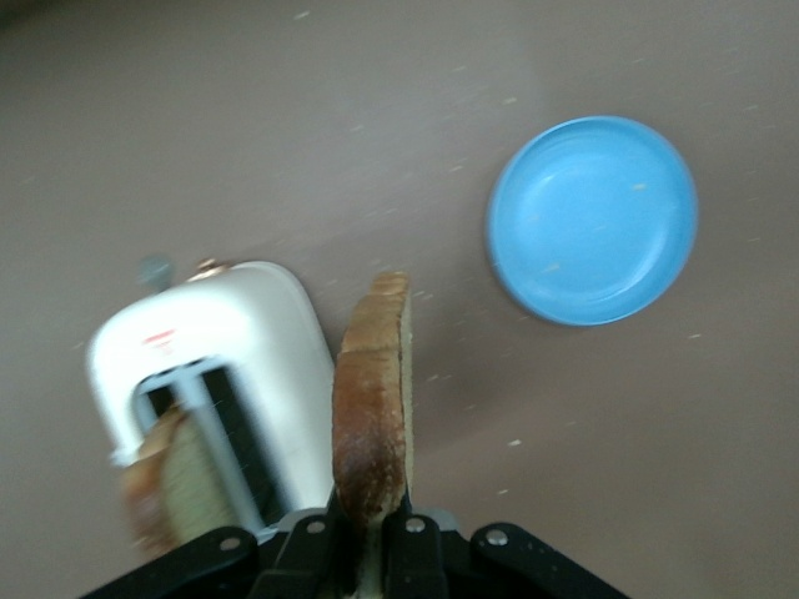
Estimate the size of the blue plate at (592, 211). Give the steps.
True size: about 19.8 cm
Edges: (591, 117), (591, 325)
Apparent size = 325 - 117 = 208 px
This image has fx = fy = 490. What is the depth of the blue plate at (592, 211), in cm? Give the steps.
Distance = focal length * true size / apparent size = 490 * 19.8 / 208 = 46.6 cm
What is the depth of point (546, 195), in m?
0.47
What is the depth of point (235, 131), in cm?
45.8
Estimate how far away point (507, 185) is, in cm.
46.2
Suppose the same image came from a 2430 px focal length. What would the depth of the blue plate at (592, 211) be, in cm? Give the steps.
Distance = focal length * true size / apparent size = 2430 * 19.8 / 208 = 231.3 cm
